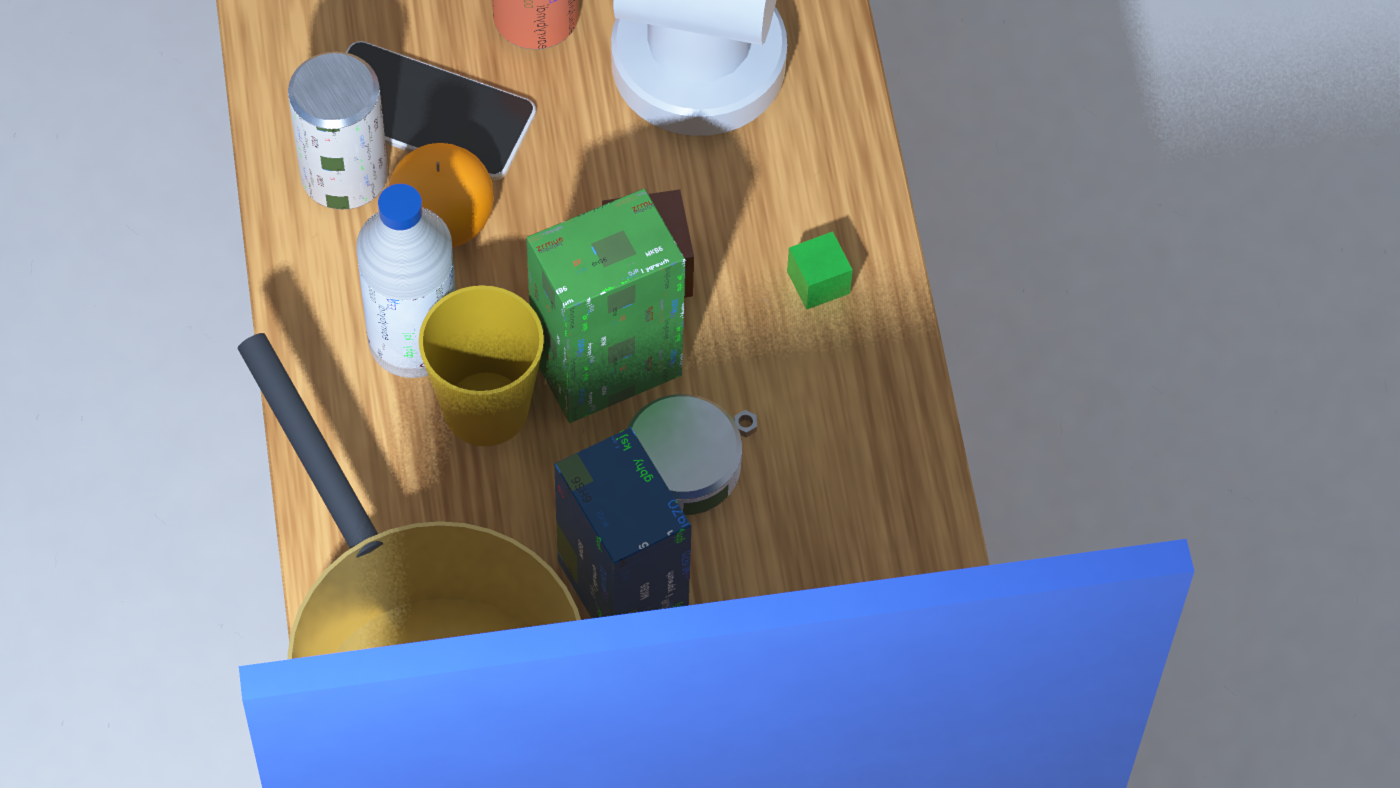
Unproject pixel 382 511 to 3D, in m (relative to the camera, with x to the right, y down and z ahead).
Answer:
(-0.228, 0.084, 2.658)

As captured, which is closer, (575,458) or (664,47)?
(575,458)

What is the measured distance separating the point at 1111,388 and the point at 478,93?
0.830 metres

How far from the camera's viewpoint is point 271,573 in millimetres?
3297

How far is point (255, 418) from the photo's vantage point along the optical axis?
3370mm

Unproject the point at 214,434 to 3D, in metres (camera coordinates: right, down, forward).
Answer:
(-0.440, 0.037, 3.362)

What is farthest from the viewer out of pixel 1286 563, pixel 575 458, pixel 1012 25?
pixel 1012 25

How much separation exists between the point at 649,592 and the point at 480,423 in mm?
194

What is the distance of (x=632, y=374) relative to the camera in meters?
2.675

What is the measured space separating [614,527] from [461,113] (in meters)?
0.461

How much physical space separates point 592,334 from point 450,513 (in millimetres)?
176

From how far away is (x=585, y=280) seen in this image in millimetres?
2555

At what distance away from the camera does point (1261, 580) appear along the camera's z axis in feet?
10.864

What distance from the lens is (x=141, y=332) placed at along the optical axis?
3.410 metres

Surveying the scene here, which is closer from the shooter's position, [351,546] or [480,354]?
[351,546]

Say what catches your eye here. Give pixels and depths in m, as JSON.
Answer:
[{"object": "can", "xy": [338, 130], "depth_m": 2.675}, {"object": "cube", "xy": [819, 270], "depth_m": 2.718}]

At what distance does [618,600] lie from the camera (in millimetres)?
2526

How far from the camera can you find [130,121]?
3.518 meters
